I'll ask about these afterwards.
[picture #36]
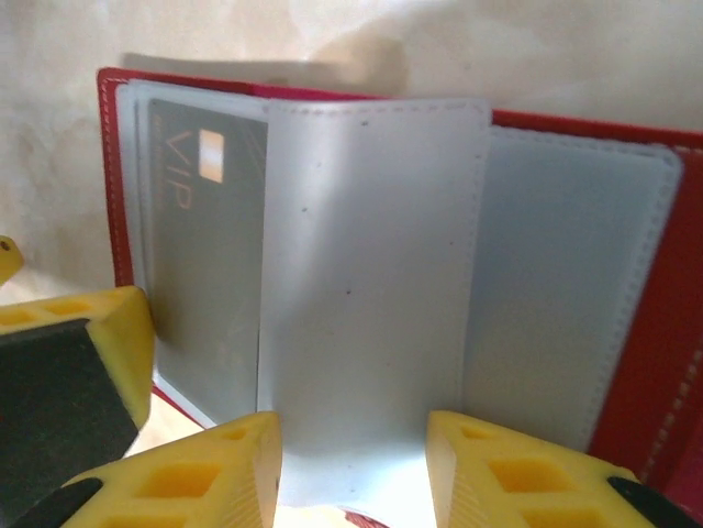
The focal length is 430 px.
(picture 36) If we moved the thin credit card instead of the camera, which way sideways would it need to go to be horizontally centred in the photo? Right.
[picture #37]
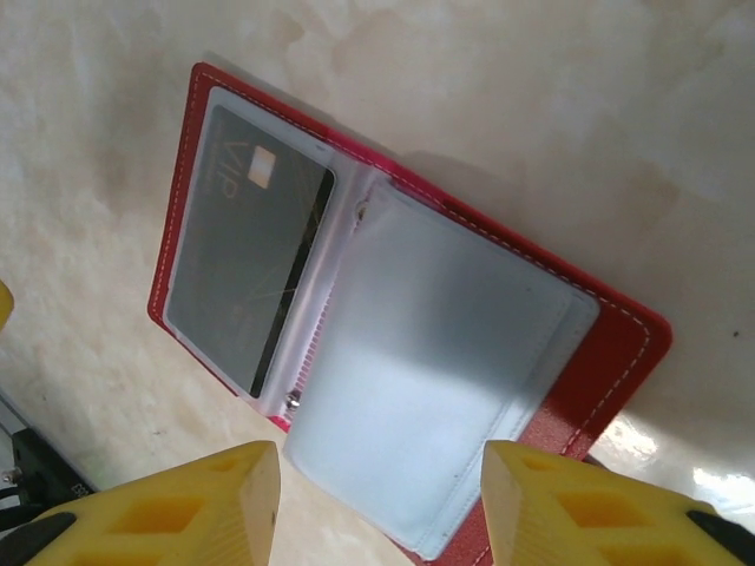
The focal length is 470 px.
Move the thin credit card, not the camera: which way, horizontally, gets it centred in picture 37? Right.
